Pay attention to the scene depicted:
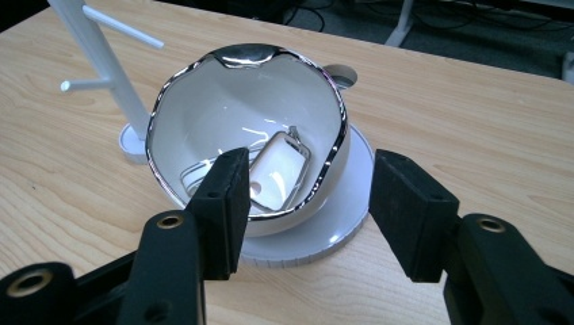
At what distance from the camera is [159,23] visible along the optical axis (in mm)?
466

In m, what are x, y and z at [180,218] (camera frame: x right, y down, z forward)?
(-0.025, 0.014, 0.071)

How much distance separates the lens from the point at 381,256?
0.730 feet

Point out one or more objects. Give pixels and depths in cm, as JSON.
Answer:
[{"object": "white rectangular pendant", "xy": [278, 168], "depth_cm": 22.8}, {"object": "white post", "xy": [94, 54], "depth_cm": 22.0}, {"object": "white bowl", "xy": [244, 107], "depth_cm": 24.7}]

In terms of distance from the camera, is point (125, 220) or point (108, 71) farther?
point (125, 220)

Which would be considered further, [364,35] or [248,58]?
[364,35]

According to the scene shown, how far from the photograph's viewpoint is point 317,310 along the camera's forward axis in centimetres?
20.3

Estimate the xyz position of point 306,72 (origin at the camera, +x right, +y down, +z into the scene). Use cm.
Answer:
(1.4, -6.2, 20.4)

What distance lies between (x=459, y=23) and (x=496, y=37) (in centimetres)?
19.4

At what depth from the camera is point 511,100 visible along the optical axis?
31.1 centimetres

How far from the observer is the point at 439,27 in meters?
1.557

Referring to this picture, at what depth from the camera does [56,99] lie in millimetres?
368

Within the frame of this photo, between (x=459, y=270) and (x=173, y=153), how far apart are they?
0.193m

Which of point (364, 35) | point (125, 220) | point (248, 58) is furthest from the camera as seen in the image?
point (364, 35)

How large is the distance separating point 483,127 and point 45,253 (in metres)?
0.415

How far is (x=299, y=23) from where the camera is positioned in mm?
1643

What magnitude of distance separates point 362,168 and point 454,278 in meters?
0.188

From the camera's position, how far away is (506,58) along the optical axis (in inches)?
54.19
